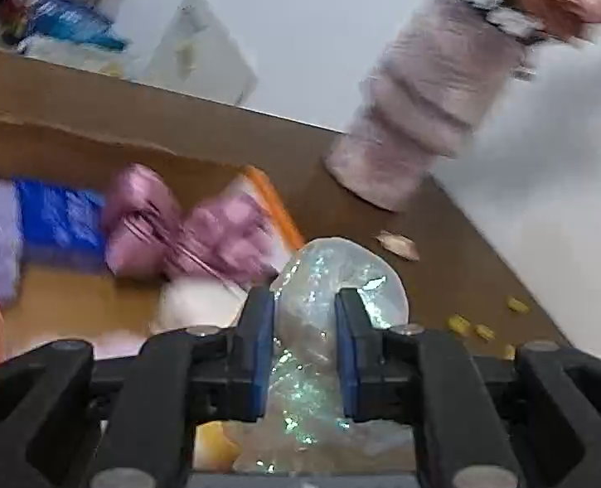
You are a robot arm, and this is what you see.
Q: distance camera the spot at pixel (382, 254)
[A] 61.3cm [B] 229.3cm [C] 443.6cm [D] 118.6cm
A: A
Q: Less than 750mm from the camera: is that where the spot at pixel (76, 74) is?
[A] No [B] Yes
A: B
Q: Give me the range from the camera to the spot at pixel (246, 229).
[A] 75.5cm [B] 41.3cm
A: B
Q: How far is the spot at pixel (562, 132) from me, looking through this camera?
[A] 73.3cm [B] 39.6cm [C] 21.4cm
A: A
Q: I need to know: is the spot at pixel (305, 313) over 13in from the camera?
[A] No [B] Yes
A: A
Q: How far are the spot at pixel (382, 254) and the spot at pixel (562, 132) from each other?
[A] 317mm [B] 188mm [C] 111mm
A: A
